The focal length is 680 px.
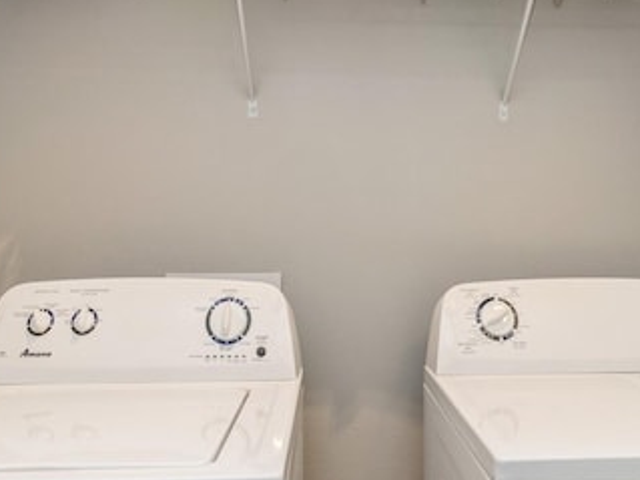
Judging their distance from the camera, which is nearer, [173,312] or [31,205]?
[173,312]

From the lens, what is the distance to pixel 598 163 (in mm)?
1797

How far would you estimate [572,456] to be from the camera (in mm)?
873

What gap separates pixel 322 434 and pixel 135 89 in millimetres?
1005

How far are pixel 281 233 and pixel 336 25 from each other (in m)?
0.55

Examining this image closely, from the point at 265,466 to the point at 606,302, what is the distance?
99 cm

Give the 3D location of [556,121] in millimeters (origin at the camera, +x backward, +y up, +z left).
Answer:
(-1795, 311, -630)

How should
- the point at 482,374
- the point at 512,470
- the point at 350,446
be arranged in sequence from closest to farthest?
1. the point at 512,470
2. the point at 482,374
3. the point at 350,446

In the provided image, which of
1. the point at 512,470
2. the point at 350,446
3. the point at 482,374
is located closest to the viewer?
the point at 512,470

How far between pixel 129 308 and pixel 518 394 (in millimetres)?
828

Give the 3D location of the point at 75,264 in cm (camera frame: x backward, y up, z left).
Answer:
(-177, -6, 62)

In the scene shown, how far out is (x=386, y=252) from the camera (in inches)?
70.1

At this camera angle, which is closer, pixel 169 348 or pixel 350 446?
pixel 169 348

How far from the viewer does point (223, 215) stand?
1776 millimetres

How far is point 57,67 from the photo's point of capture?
70.3 inches

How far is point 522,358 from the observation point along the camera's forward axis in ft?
4.76

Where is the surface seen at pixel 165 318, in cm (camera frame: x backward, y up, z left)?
(-148, -17, 33)

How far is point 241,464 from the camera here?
33.4 inches

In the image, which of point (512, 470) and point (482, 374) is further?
point (482, 374)

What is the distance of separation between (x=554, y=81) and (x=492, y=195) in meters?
0.35

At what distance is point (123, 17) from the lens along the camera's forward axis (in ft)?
5.87

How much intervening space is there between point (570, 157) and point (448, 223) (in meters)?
0.37

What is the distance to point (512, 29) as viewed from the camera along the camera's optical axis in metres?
1.80
